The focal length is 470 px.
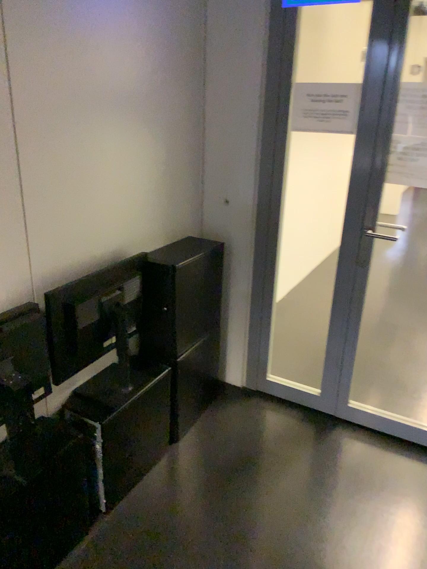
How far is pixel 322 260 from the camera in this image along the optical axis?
4883mm

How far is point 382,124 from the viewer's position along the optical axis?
2.01m

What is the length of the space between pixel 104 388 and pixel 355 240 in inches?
50.9

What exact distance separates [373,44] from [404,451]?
1878 millimetres

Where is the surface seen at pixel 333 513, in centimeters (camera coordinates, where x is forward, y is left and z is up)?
(195, -50, -97)

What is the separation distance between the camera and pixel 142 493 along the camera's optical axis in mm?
2012

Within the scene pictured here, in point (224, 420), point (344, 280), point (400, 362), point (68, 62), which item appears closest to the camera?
point (68, 62)

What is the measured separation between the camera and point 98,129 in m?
1.73

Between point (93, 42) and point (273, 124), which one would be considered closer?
point (93, 42)

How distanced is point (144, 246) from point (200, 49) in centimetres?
99

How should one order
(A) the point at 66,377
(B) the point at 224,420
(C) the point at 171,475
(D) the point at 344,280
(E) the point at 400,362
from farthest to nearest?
(E) the point at 400,362 > (B) the point at 224,420 > (D) the point at 344,280 > (C) the point at 171,475 > (A) the point at 66,377

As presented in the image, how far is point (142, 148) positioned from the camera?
1991 mm

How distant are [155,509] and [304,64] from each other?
132 inches

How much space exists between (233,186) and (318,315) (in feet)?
5.75

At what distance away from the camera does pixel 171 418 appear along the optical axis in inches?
86.7

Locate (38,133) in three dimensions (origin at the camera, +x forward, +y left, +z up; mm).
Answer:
(1502, 554, 460)

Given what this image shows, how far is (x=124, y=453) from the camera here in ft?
6.42

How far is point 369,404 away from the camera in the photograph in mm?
2574

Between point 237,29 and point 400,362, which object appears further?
point 400,362

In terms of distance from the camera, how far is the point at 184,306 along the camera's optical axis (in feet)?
7.49

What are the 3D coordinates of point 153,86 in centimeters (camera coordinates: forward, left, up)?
(198, 25, 80)

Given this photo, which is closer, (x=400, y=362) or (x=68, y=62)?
(x=68, y=62)

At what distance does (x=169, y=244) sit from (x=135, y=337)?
0.57 meters
